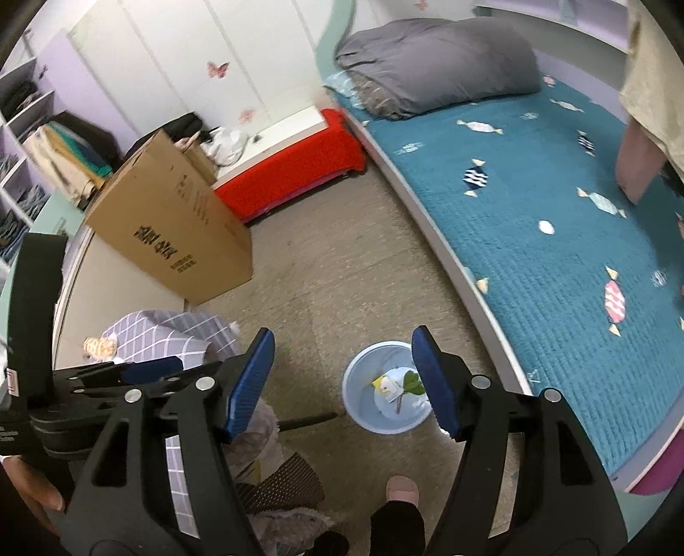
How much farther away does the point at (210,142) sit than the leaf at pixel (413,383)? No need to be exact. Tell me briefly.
Estimated 0.39 m.

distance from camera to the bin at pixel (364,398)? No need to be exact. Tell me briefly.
I'd say 0.74 m.

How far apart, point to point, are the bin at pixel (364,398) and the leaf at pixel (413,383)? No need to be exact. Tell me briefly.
The distance is about 0.17 m.

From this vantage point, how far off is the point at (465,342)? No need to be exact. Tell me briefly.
Around 0.82 m.

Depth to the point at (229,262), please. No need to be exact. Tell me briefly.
Looks like 1.20 m.

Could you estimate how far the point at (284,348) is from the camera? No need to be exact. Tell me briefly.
Depth: 1.04 m.

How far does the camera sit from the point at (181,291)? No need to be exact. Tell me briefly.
Roughly 1.23 m from the viewpoint.

